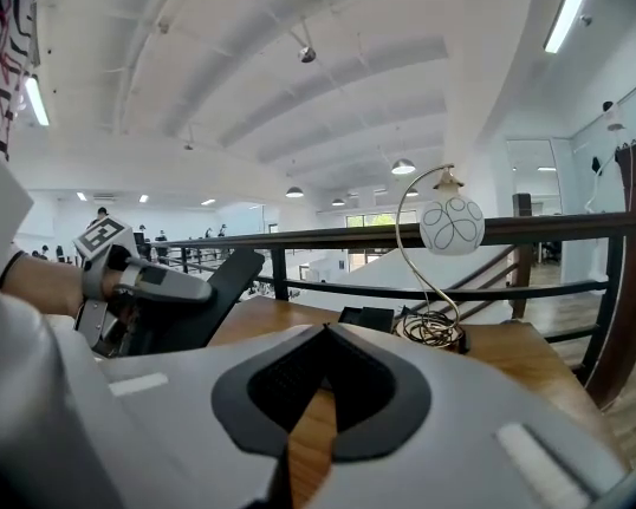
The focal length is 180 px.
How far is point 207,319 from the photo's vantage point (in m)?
0.154

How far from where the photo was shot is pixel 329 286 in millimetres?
755

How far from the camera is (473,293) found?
1.549ft

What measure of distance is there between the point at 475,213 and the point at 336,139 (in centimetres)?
517.6

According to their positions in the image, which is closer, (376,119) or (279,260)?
(279,260)

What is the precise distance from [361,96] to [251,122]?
271.6 centimetres

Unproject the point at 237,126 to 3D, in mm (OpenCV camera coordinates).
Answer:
(-2140, -3234, 3736)

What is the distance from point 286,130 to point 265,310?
488.5 cm

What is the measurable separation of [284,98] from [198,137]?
2614 millimetres

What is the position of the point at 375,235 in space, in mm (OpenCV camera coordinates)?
(202, -65, 606)

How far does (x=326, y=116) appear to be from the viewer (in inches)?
139.55

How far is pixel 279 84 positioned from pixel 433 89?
3.155 metres

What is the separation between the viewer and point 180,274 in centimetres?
15.8

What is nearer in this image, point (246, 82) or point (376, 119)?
point (246, 82)

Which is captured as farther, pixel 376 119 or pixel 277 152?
pixel 277 152

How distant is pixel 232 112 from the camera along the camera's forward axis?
3190 millimetres

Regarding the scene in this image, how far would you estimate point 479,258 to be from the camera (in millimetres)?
1521

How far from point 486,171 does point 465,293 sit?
10.696ft

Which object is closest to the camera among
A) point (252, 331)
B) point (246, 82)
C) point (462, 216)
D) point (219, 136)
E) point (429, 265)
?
point (462, 216)

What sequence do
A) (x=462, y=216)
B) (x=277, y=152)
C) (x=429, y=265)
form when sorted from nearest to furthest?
1. (x=462, y=216)
2. (x=429, y=265)
3. (x=277, y=152)

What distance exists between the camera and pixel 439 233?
0.313 metres

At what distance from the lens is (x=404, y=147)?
14.555 feet

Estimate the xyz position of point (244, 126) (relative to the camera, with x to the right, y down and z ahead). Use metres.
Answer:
(-1.959, -3.245, 3.779)
